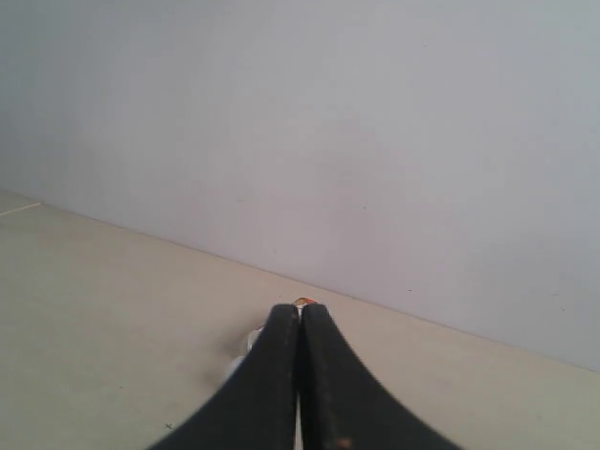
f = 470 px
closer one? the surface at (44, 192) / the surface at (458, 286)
surface at (458, 286)

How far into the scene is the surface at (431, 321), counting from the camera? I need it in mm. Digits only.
767

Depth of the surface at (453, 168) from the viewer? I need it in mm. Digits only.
665

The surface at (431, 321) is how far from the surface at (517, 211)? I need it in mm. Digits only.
226

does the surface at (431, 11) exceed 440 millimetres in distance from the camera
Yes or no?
yes

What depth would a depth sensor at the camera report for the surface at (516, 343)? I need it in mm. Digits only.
720

